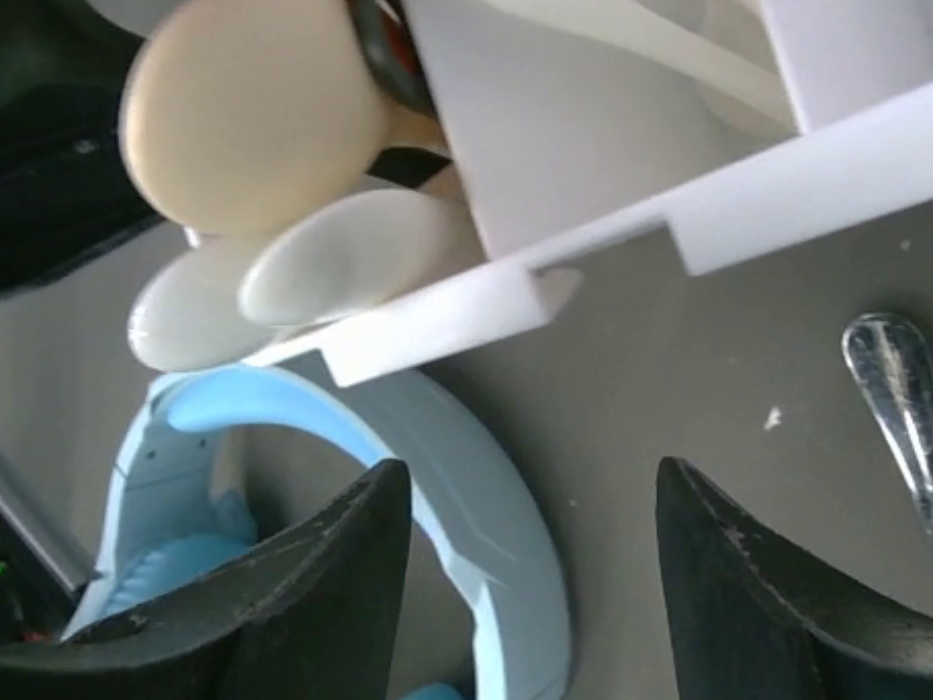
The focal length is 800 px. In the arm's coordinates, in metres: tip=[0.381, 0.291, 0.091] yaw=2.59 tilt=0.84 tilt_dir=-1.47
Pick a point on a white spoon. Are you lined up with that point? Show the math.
White spoon: at (254, 113)
Where the gripper would land, going straight down: (691, 390)
Offset right in the image ≈ -0.019 m
Offset up in the image ≈ 0.062 m
Image right, in the arm's axes = (cos(yaw), sin(yaw)) = (cos(2.59), sin(2.59)) = (-0.852, 0.524)
Image up, in the arm's axes = (-sin(yaw), cos(yaw)) = (-0.524, -0.852)
Move = offset right · image right + offset up · image up = -0.019 · (-0.852, 0.524) + 0.062 · (-0.524, -0.852) = (-0.016, -0.063) m
New position = tip + move = (0.381, 0.291) + (-0.016, -0.063) = (0.365, 0.228) m
Distance to move = √((-0.016)² + (-0.063)²) = 0.065 m
Lined up (within 0.02 m)? 0.065 ≥ 0.02, so no
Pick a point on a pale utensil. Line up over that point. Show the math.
Pale utensil: at (381, 244)
Where the gripper would land, going straight down: (691, 390)
Offset right in the image ≈ -0.005 m
Offset up in the image ≈ 0.044 m
Image right, in the arm's axes = (cos(yaw), sin(yaw)) = (cos(2.59), sin(2.59)) = (-0.852, 0.524)
Image up, in the arm's axes = (-sin(yaw), cos(yaw)) = (-0.524, -0.852)
Move = offset right · image right + offset up · image up = -0.005 · (-0.852, 0.524) + 0.044 · (-0.524, -0.852) = (-0.019, -0.040) m
New position = tip + move = (0.381, 0.291) + (-0.019, -0.040) = (0.362, 0.251) m
Distance to move = √((-0.019)² + (-0.040)²) = 0.044 m
Lined up to begin with (within 0.02 m)? 0.044 ≥ 0.02, so no
